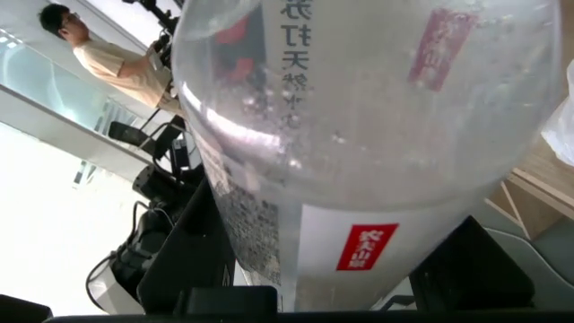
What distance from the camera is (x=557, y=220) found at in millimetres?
915

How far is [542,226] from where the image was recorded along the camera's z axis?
3.034ft

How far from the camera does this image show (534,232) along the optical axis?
929mm

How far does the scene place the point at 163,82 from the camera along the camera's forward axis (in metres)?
2.060
